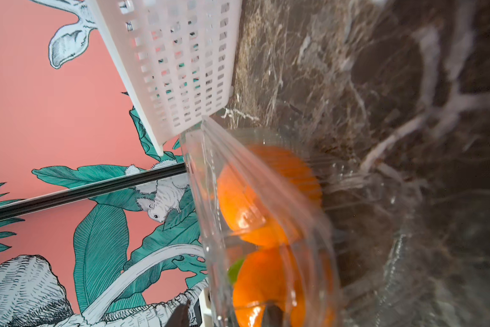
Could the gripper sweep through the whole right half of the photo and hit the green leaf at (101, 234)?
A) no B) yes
A) no

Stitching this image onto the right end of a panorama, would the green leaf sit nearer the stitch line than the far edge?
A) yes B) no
A) yes

